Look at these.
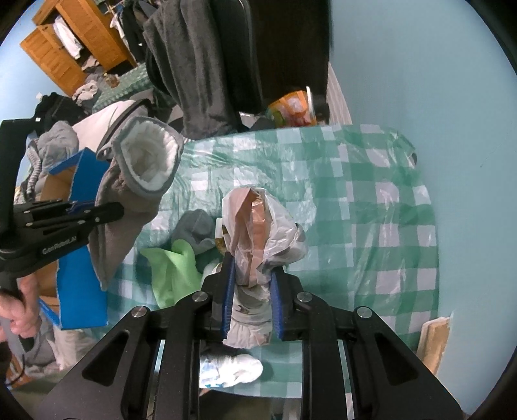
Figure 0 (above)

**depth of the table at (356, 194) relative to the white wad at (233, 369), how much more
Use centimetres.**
6.6

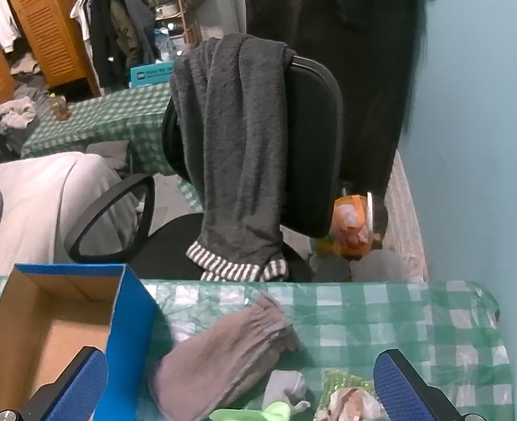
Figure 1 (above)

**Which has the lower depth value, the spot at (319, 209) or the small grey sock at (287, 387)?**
small grey sock at (287, 387)

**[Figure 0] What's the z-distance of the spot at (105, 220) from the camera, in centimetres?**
15.7

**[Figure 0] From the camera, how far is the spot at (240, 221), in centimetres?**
11.6

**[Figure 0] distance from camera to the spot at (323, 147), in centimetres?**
26.6

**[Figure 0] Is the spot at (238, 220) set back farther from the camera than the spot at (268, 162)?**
nope

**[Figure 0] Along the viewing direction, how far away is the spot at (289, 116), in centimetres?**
76.4

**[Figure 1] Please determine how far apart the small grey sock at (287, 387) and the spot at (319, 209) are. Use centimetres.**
35.3

